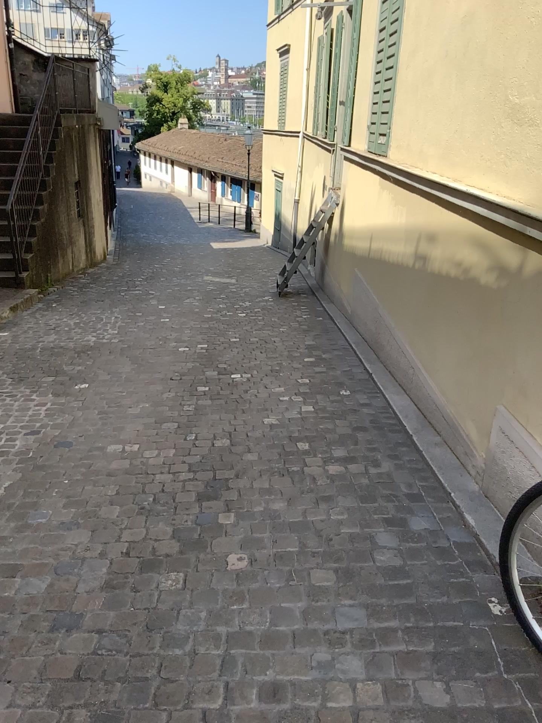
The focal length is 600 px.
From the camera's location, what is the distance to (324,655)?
1.88 meters

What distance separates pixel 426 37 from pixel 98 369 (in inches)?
130

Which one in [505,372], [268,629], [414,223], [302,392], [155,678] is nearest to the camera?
[155,678]

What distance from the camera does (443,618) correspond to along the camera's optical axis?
6.65 ft

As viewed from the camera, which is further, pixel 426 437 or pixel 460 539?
pixel 426 437

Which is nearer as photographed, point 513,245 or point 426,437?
point 513,245

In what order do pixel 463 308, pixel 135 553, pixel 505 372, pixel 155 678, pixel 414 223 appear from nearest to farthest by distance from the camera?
pixel 155 678, pixel 135 553, pixel 505 372, pixel 463 308, pixel 414 223

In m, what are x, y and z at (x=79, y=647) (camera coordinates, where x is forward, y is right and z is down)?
(1.93, -0.62, 0.92)

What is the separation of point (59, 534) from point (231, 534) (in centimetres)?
73

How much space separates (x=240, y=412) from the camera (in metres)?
3.94

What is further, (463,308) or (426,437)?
(426,437)

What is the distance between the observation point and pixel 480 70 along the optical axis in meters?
2.96

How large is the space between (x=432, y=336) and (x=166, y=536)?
200 cm

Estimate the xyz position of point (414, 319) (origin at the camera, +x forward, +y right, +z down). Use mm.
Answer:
(4035, 956, -269)

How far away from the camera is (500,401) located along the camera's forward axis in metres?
2.67

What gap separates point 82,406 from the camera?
4.04m

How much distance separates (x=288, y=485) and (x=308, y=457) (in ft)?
1.15

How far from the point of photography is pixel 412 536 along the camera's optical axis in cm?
249

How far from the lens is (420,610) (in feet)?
6.77

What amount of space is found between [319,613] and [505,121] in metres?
2.18

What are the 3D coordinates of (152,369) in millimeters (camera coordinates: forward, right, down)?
(4836, -960, 85)

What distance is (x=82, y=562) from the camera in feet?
7.73

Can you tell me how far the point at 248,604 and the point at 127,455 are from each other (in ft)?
4.73
